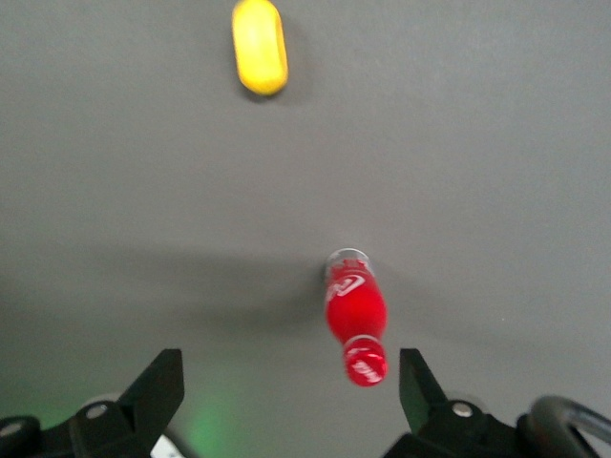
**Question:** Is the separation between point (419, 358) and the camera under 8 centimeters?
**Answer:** nope

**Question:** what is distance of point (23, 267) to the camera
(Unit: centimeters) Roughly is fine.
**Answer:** 42 centimeters

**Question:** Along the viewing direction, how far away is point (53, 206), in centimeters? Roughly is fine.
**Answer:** 40 centimeters

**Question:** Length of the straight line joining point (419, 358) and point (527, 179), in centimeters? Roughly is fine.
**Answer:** 35 centimeters

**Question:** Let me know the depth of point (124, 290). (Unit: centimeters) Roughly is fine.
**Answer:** 43 centimeters

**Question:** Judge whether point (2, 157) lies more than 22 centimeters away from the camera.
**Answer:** yep

